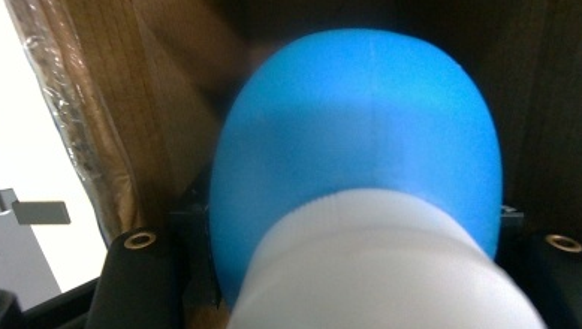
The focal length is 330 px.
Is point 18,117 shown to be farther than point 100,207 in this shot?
Yes

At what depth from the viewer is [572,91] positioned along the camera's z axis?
6.8 cm

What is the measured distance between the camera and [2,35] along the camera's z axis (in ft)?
0.737

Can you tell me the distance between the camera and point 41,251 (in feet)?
1.061

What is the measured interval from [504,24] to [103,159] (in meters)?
0.104

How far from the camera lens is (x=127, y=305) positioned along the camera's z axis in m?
0.067

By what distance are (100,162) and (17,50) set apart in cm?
24.1

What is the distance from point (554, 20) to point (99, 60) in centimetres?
9.4

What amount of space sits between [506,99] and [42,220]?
13.35 inches

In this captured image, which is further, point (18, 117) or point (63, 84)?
point (18, 117)

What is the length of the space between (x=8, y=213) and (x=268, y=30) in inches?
12.00

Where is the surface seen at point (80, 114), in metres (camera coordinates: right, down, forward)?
(-0.035, -0.008, 0.055)

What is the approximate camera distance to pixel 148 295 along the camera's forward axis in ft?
0.227

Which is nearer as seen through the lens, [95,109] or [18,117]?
[95,109]

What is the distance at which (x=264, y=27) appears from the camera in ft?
0.664

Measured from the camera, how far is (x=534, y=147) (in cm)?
7.5

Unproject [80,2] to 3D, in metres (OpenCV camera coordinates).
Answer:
(-0.035, -0.027, 0.055)

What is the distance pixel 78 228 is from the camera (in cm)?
28.1

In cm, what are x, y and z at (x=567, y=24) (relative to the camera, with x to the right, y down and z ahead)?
(5.9, -3.0, 6.8)

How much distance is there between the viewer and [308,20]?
0.656 feet
